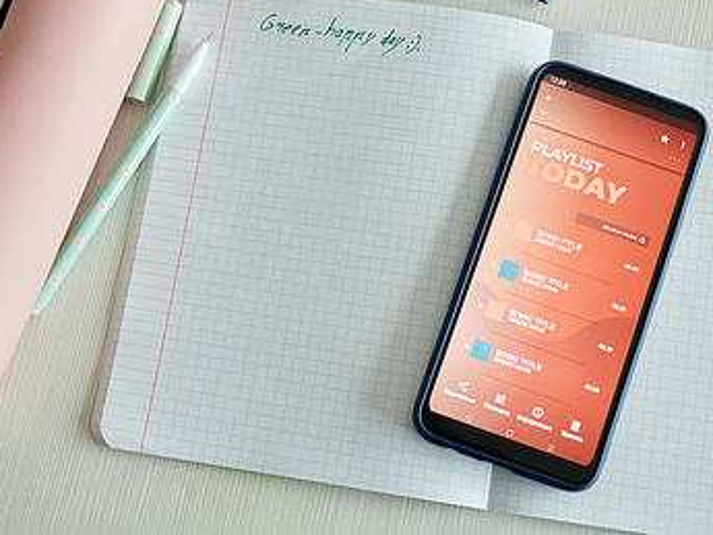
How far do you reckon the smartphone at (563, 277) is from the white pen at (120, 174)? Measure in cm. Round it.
18 centimeters
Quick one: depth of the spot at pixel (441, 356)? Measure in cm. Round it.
41 centimeters
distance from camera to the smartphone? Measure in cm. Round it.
42 centimeters
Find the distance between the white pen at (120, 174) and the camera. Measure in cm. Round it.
43 centimeters
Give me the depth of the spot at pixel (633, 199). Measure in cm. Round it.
42 centimeters
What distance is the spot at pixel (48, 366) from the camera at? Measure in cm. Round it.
42 centimeters
